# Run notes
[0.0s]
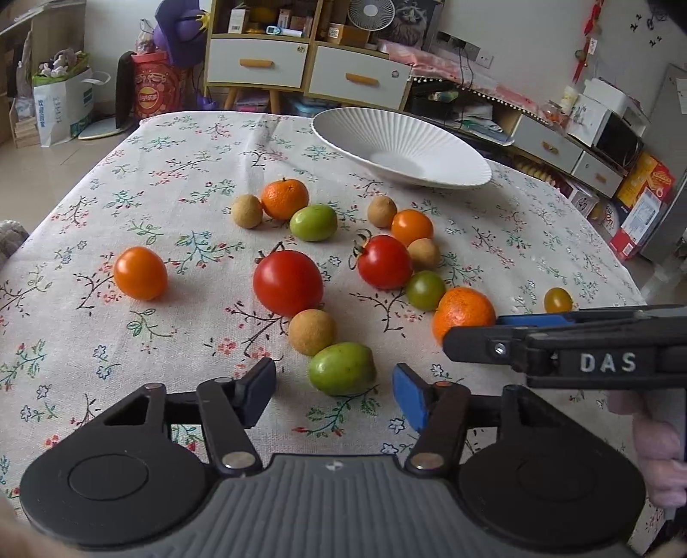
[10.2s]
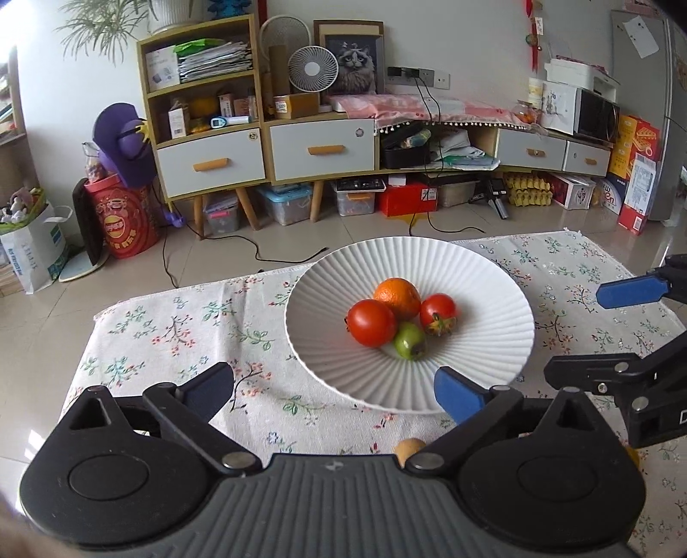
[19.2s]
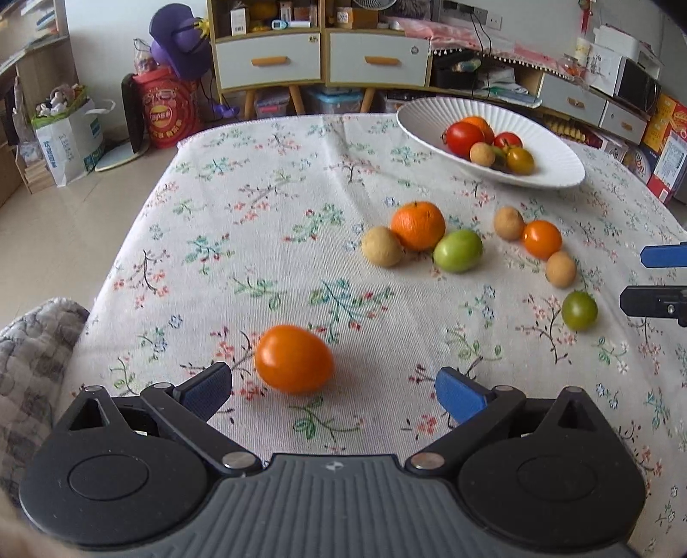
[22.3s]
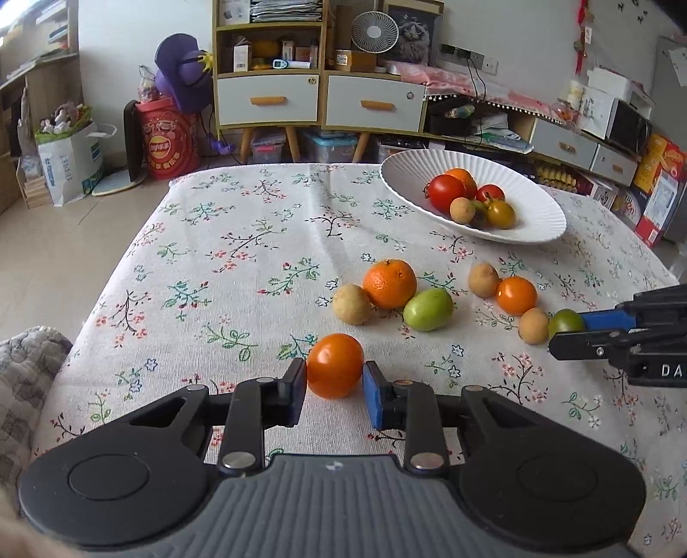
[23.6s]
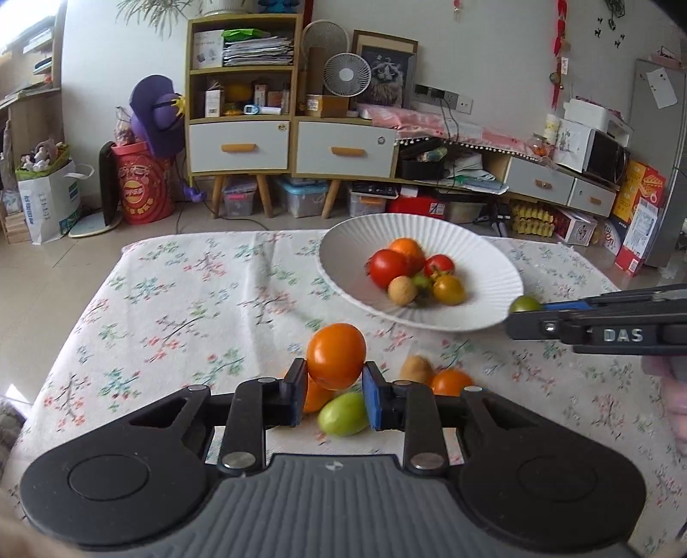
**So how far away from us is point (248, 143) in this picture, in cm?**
about 101.1 centimeters

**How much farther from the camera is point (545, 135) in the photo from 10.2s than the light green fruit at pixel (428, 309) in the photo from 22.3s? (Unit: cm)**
89.6 centimeters

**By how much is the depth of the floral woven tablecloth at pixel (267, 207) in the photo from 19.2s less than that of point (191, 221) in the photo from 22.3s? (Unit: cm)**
4.9 centimeters

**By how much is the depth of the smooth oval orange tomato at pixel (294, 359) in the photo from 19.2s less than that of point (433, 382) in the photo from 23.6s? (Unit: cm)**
7.9 centimeters

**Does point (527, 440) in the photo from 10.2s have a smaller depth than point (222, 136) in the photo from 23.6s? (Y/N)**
Y

